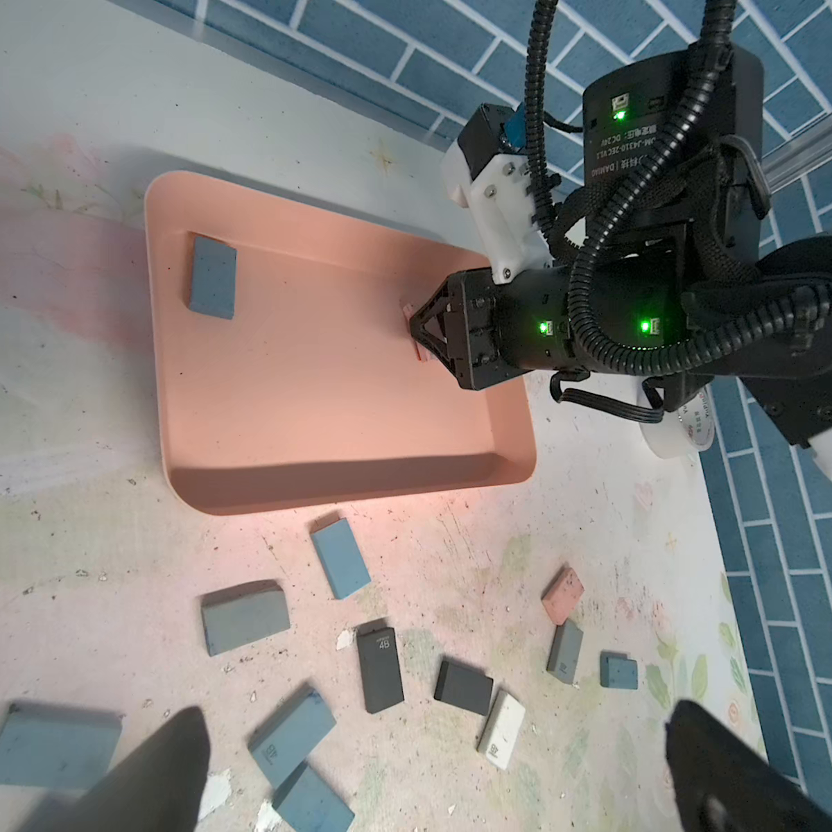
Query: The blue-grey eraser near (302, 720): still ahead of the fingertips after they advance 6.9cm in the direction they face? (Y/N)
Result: Y
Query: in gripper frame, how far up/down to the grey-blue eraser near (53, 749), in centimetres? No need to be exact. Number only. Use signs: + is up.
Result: -12
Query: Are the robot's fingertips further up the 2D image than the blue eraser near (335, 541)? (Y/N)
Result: N
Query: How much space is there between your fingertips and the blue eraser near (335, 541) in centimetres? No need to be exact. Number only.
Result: 22
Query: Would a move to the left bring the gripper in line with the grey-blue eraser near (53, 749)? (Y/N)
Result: Y
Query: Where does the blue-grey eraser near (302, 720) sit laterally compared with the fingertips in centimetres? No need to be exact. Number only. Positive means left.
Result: +8
